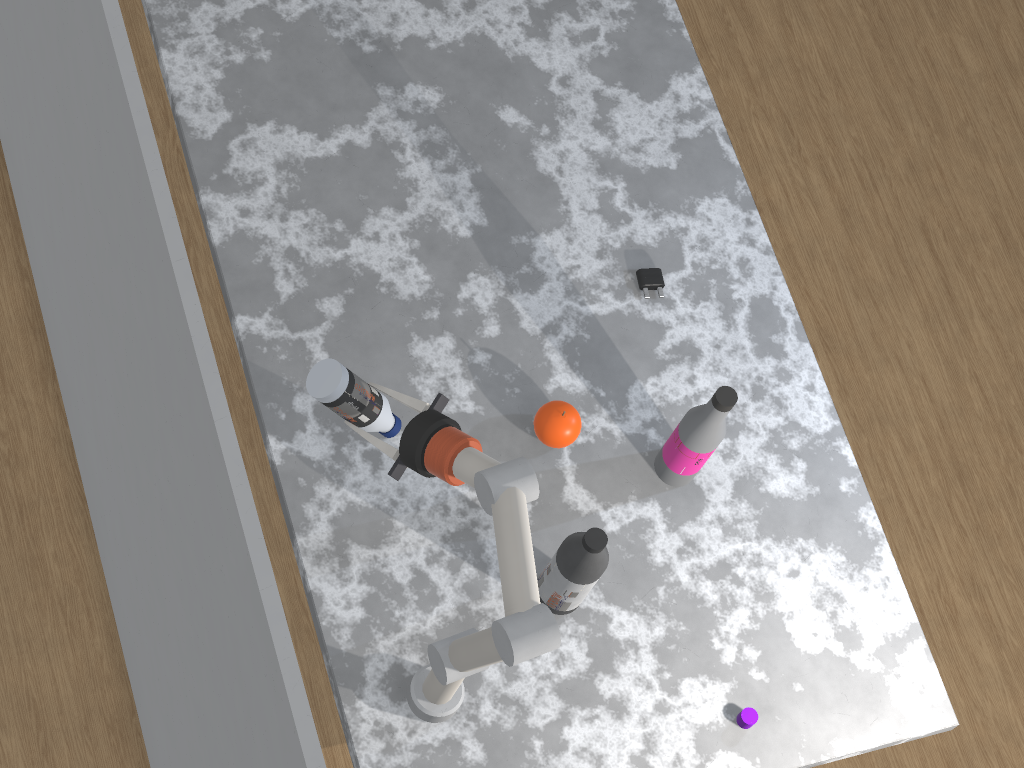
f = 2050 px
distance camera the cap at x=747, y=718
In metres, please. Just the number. 2.69
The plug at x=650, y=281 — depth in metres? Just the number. 2.95
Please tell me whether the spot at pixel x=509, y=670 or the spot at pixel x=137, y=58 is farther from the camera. spot at pixel x=137, y=58
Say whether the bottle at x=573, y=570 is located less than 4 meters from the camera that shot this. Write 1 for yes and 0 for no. 1
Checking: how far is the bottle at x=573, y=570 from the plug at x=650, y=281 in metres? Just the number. 0.54
